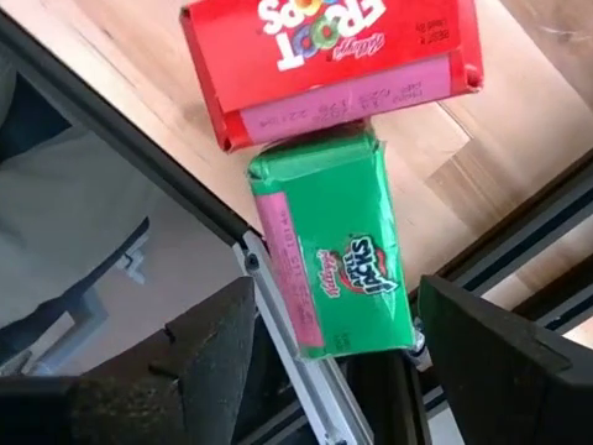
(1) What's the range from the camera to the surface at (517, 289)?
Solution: 0.248 m
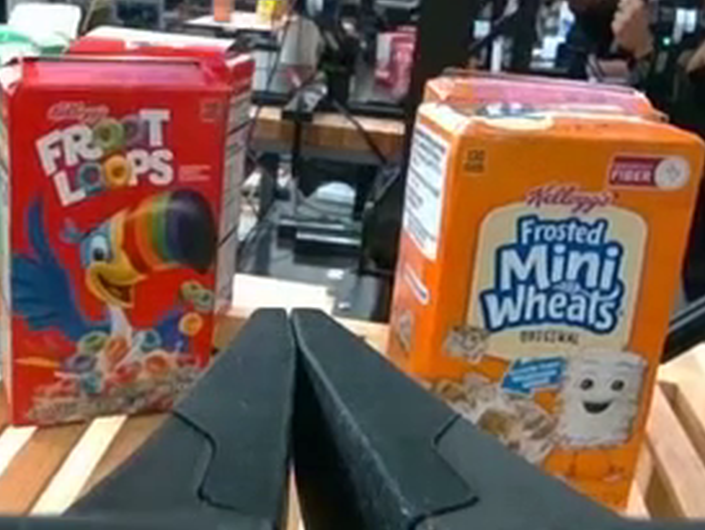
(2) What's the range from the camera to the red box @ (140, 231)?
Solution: 0.279 m
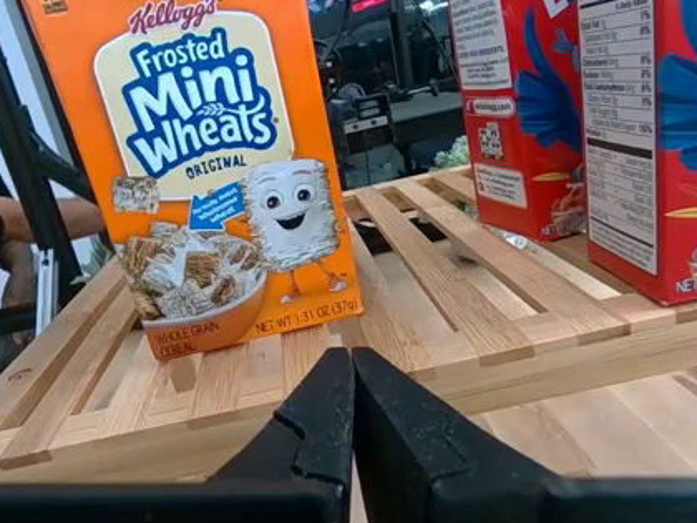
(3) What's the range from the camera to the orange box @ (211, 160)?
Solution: 0.162 m
